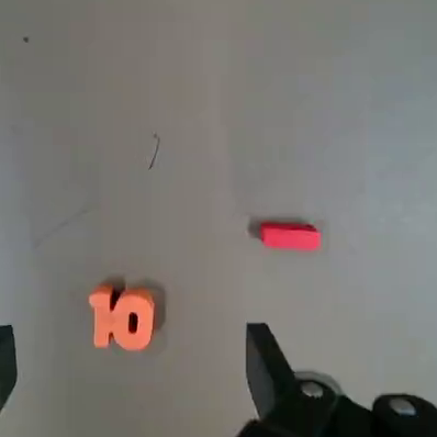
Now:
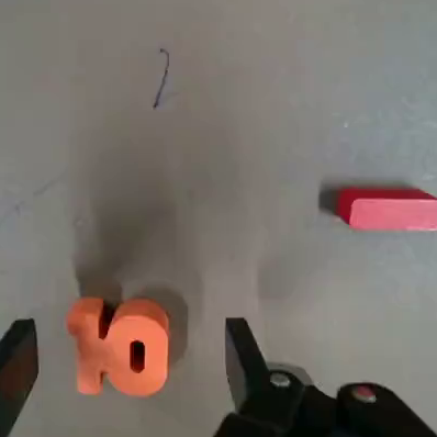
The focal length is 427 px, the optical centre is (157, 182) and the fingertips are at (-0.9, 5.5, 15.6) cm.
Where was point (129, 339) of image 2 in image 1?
[128, 312]
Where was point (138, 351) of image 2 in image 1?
[133, 320]
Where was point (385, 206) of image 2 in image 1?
[287, 235]
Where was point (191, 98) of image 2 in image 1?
[171, 164]
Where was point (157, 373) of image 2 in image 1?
[145, 334]
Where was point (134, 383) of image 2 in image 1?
[131, 341]
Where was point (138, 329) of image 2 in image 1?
[134, 306]
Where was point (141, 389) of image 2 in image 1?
[135, 344]
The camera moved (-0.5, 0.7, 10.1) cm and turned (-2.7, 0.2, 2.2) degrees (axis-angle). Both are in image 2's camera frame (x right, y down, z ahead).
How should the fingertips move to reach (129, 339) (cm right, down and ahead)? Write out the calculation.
Match in image 1: (128, 312)
Lens distortion: small
Corrected for the turn = (128, 312) rotated by (2.7, -0.2, -2.2) degrees = (131, 291)
Disparity in y = 291 - 339 = -48 px
Pixels from centre = 291 - 182 = 109 px
Depth = (focal length * move down - pixels from centre * move ahead) / disparity = (427 * 0.7 - 109 * 10.1) / (-48) = (298.9 - 1100.9) / (-48) = -802 / (-48) = 16.7 cm
Right of the camera = (x - centre x) * depth / focal length = (129 - 157) * 16.7 / 427 = -1.1 cm
Down from the camera = (y - centre y) * depth / focal length = (339 - 182) * 16.7 / 427 = 6.1 cm
Offset = (right, down, depth) - fingertips = (-1.1, 6.1, 16.7) - (-0.9, 5.5, 15.6) = (-0.2, 0.6, 1.1) cm
Between the fingers? maybe
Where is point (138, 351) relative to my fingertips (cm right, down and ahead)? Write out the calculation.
Match in image 1: (133, 320)
Lens distortion: small
Corrected for the turn = (133, 320) rotated by (2.7, -0.2, -2.2) degrees = (137, 299)
Disparity in y = 299 - 351 = -52 px
Pixels from centre = 299 - 182 = 117 px
Depth = (focal length * move down - pixels from centre * move ahead) / disparity = (427 * 0.7 - 117 * 10.1) / (-52) = (298.9 - 1181.7) / (-52) = -882.8 / (-52) = 17.0 cm
Right of the camera = (x - centre x) * depth / focal length = (138 - 157) * 17.0 / 427 = -0.8 cm
Down from the camera = (y - centre y) * depth / focal length = (351 - 182) * 17.0 / 427 = 6.7 cm
Offset = (right, down, depth) - fingertips = (-0.8, 6.7, 17.0) - (-0.9, 5.5, 15.6) = (0.1, 1.2, 1.4) cm
Between the fingers? maybe
